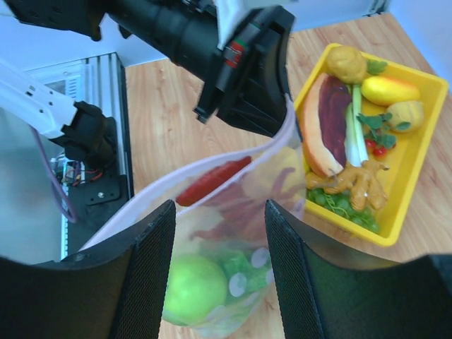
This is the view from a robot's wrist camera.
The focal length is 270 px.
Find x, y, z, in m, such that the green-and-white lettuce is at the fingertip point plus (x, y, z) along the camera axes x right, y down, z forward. 0.031, 0.098, 0.161
